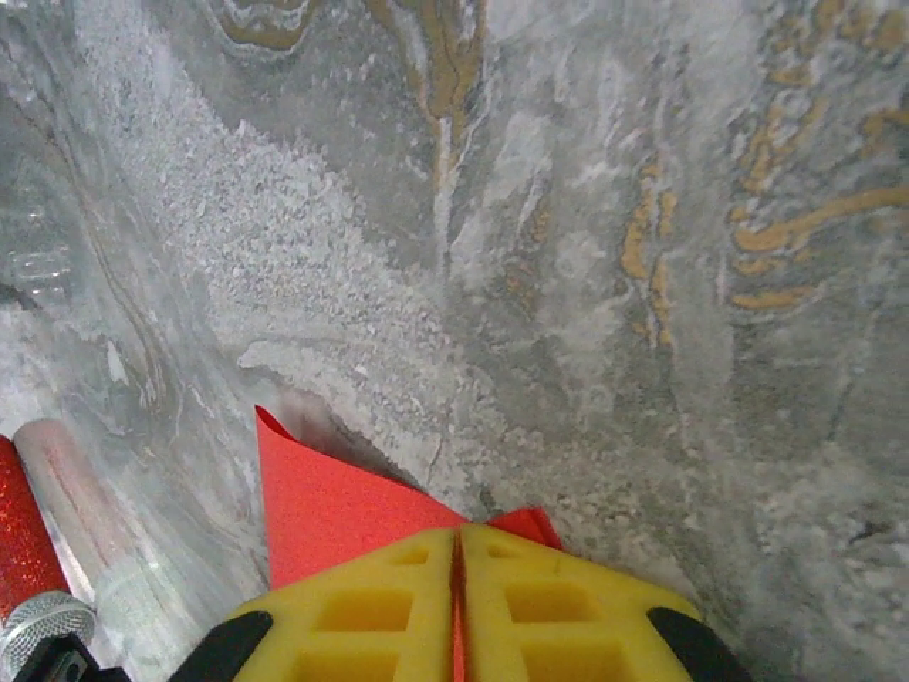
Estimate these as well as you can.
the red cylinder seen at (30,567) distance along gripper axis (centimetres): 21.1
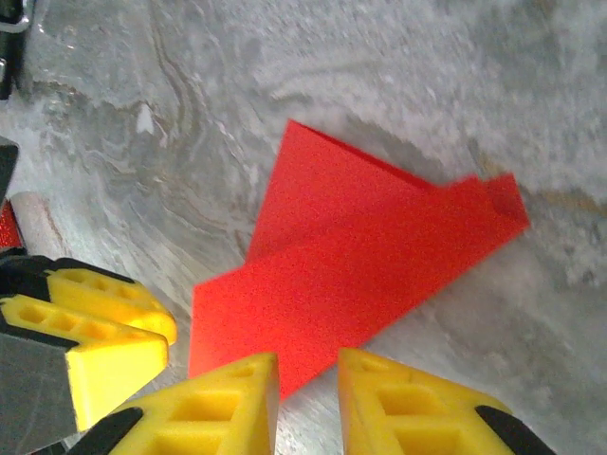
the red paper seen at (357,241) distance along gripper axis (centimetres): 3.7
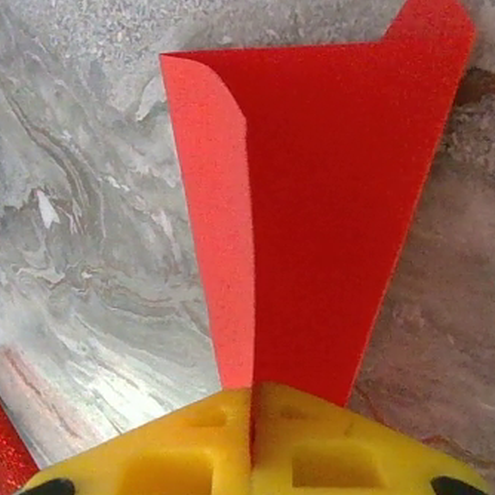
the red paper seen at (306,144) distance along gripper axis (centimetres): 1.9
